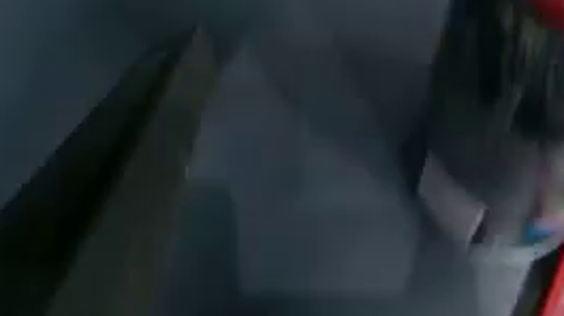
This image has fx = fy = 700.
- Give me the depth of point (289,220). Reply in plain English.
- The estimated depth of point (289,220) from the camera is 253 mm.
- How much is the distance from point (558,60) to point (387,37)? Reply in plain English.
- Taking depth into account, point (558,60) and point (387,37) are 148 mm apart.
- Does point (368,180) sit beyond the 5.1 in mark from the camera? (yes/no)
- Yes
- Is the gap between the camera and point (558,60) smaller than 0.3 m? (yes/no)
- Yes
